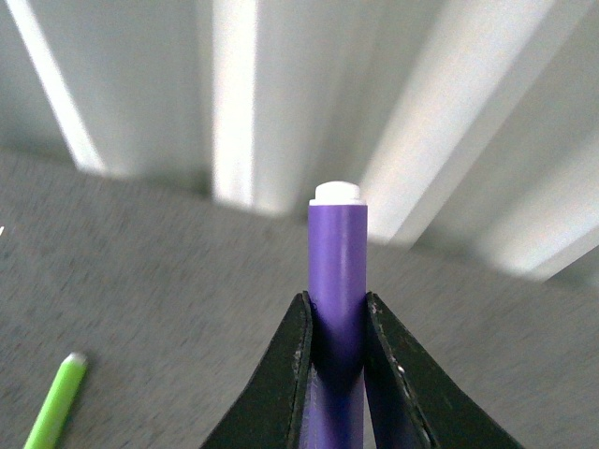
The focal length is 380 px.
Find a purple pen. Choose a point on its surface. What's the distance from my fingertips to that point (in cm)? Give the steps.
Where the fingertips would meet: pixel (331, 308), depth ~ 10.2 cm
Purple pen: pixel (338, 214), depth ~ 9.0 cm
Ahead = object depth - fingertip depth = 9.0 - 10.2 = -1.2 cm
Right of the fingertips ~ 0.1 cm
Down from the fingertips ~ -2.5 cm
Distance = sqrt(ahead**2 + right**2 + down**2) = sqrt((-1.2)**2 + 0.1**2 + (-2.5)**2) = 2.8 cm
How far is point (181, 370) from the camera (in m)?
0.28
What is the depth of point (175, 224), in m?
0.36
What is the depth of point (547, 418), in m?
0.31
